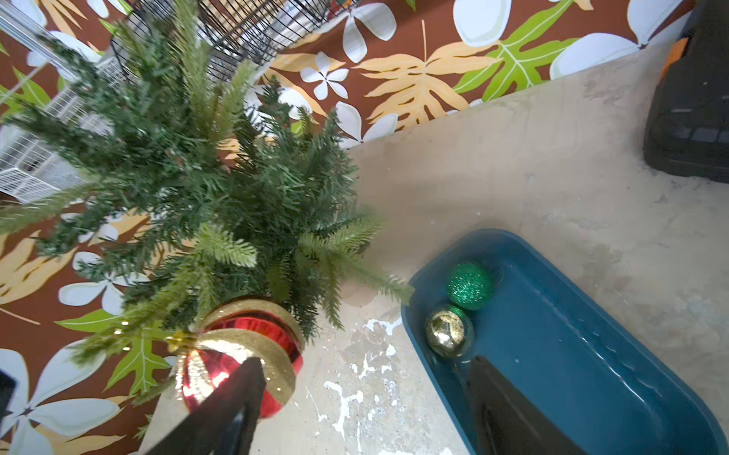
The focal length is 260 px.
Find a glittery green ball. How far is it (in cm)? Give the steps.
Pixel: (469, 281)
Opposite edges: (455, 303), (483, 268)
Size in the image = sqrt((483 - 455)**2 + (303 - 268)**2) = 45 px
Real size ~ 5.2 cm
Depth = focal length * real size / size in the image = 260 * 5.2 / 45 = 30.0 cm
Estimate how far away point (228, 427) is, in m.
0.075
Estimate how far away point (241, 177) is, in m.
0.205
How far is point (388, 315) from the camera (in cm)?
39.4
